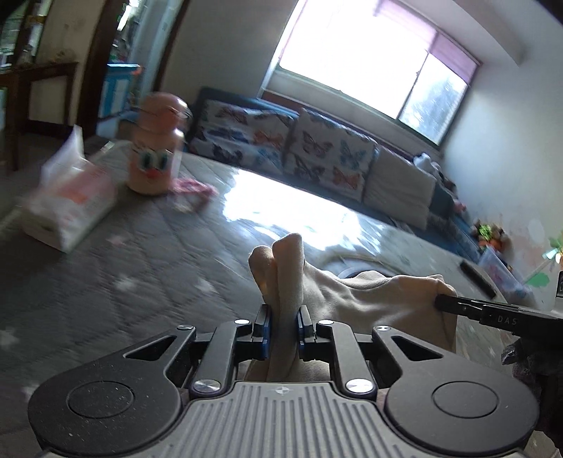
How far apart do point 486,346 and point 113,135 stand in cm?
303.9

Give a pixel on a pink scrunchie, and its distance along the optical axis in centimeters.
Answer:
(194, 187), 40.4 centimeters

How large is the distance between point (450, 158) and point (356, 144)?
1.541 meters

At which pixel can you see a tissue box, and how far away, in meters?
(67, 208), 0.204 meters

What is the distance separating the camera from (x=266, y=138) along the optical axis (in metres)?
1.617

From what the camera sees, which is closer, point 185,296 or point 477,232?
point 185,296

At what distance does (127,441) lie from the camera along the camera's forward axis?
3.6 cm

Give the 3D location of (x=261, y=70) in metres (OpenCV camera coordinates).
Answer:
(-0.167, -1.299, 1.595)

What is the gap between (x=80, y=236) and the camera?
0.792 feet

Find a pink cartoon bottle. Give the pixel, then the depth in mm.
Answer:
(155,155), 324 mm

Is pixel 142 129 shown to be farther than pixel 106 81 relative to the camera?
No

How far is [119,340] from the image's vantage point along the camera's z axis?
0.603 ft

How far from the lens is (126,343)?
18.5 centimetres

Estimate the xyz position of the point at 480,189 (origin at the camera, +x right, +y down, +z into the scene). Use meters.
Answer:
(1.838, -0.553, 1.902)

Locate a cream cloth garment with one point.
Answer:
(366,299)

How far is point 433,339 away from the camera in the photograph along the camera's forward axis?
0.777ft

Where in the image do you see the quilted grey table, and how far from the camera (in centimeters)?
(123, 268), 24.4 centimeters

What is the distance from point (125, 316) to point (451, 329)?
344 mm

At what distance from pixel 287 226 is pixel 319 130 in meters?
1.439

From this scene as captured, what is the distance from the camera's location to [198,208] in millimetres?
389

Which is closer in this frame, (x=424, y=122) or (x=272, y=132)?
(x=272, y=132)

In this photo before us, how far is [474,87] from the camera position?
200.4 centimetres
